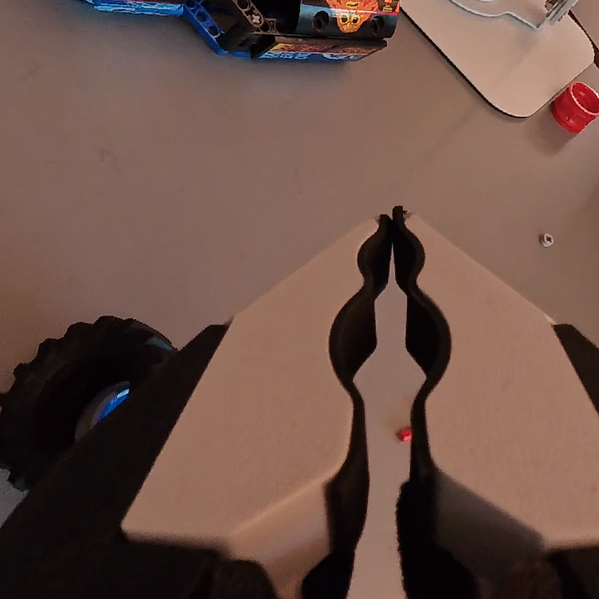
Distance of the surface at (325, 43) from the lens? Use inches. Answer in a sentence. That's 10.9 inches.
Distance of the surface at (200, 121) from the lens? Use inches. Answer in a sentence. That's 10.8 inches.
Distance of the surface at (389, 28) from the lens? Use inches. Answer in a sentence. That's 11.0 inches.
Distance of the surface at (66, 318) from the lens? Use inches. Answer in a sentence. That's 8.8 inches.
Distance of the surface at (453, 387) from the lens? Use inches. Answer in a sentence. That's 3.2 inches.
